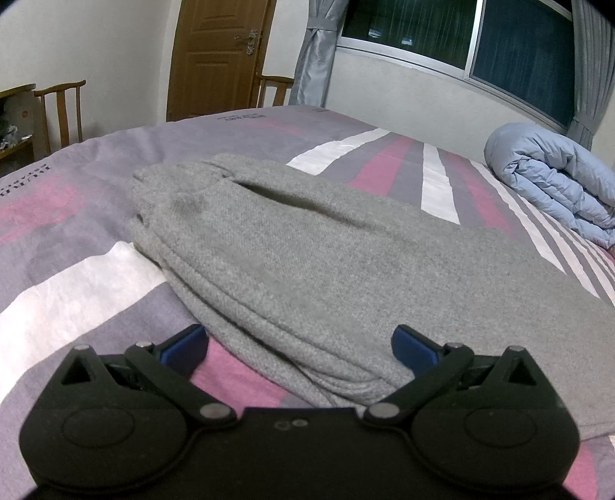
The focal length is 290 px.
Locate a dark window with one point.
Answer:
(519,50)

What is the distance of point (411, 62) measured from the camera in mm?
1231

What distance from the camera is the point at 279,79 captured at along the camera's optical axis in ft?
4.721

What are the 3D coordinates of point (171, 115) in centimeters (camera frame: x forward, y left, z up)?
(177.3, 96.8, 107.5)

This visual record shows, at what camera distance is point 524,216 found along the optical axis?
0.455m

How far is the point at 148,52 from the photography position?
1.389m

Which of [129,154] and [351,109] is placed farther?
[351,109]

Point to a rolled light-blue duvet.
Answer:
(557,180)

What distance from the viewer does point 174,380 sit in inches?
2.77

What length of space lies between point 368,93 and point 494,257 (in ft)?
4.918

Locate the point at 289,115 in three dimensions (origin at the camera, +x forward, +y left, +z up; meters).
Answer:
(0.773, 0.035, 0.429)

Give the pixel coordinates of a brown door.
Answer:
[219,54]

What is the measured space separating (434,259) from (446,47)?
168.6cm

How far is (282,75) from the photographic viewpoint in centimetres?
144.2

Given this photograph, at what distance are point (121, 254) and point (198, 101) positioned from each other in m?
1.934

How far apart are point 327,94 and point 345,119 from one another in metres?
0.622

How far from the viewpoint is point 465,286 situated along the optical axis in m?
0.193

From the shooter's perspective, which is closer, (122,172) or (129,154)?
(122,172)

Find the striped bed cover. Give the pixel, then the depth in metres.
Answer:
(77, 238), 0.172 metres

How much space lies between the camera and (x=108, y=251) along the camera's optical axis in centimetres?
16.8

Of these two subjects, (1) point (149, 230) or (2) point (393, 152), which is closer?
(1) point (149, 230)
